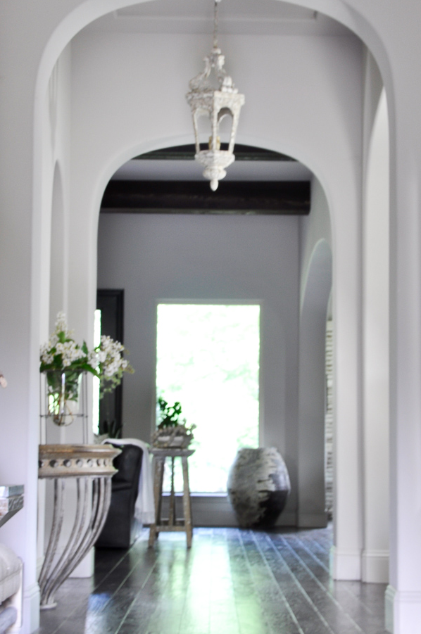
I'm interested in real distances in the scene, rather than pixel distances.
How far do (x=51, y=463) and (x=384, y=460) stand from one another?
7.29 ft

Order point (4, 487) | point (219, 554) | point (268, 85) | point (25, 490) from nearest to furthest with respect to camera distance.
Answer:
point (4, 487) < point (25, 490) < point (268, 85) < point (219, 554)

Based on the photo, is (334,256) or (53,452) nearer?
(53,452)

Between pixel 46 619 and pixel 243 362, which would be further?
pixel 243 362

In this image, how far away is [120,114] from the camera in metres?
6.06

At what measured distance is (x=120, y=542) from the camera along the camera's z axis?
7.55 m

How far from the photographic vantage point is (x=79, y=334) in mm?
6054

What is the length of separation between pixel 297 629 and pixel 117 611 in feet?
3.29

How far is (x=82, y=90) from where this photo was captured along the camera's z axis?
20.0 ft

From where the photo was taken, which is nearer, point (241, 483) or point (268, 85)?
point (268, 85)

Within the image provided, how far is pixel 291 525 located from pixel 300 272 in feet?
9.01

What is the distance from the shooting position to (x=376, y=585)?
18.5 feet

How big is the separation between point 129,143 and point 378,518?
291cm

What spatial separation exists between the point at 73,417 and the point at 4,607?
102 inches

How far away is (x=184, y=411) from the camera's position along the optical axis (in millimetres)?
10544

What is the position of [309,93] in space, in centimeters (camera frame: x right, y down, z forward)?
(66, -148, 607)

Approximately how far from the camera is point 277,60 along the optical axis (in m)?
6.05

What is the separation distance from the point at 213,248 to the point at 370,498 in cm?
517

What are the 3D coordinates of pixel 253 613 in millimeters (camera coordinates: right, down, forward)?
(216, 1505, 4661)

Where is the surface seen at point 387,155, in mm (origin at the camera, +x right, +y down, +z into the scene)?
(1138, -1036, 5887)

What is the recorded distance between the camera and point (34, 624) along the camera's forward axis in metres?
4.15

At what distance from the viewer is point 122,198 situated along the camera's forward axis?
9.64 m

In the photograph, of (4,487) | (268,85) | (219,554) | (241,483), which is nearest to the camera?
(4,487)
